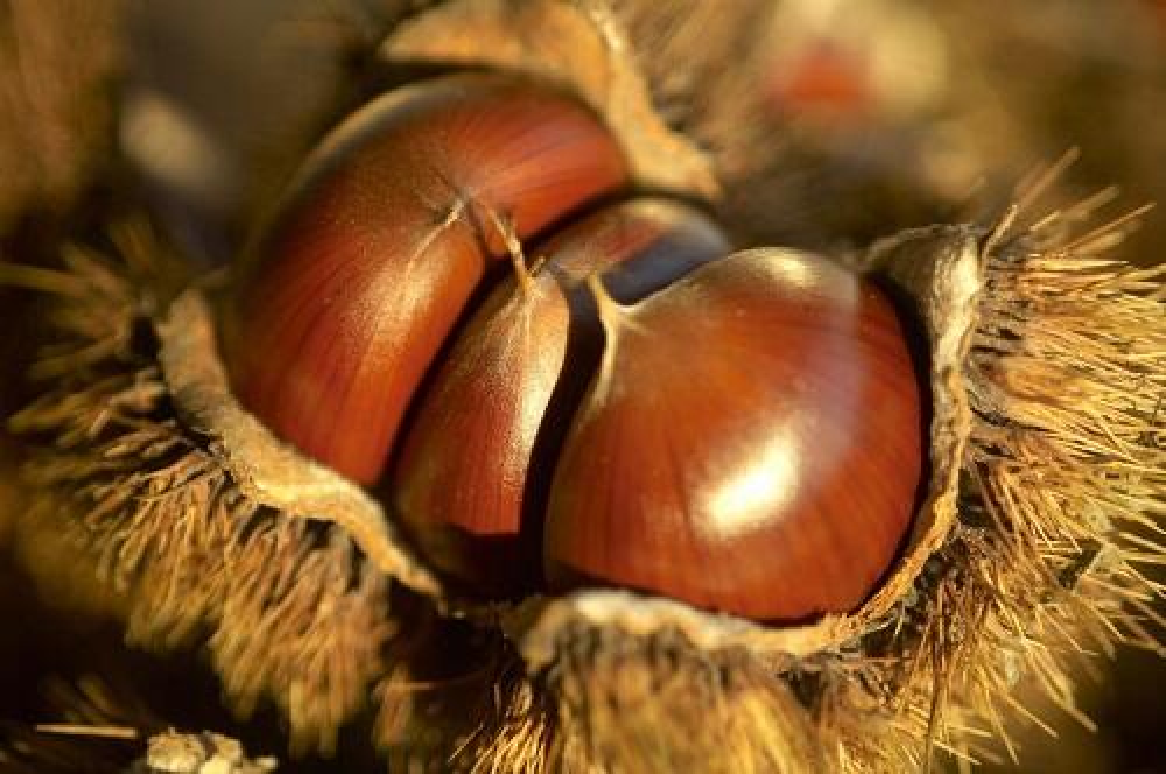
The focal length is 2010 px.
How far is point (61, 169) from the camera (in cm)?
14.9
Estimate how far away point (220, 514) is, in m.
0.13
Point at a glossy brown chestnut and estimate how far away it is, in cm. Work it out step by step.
Location: (397, 250)
Edges: (257, 413), (542, 87)
Size in pixels = sqrt((542 - 257)^2 + (413 - 87)^2) = 433 px
Real size ≈ 2.8 cm
Distance from the camera = focal length * real size / size in pixels = 2010 * 2.8 / 433 = 13.0 cm
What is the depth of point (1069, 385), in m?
0.12
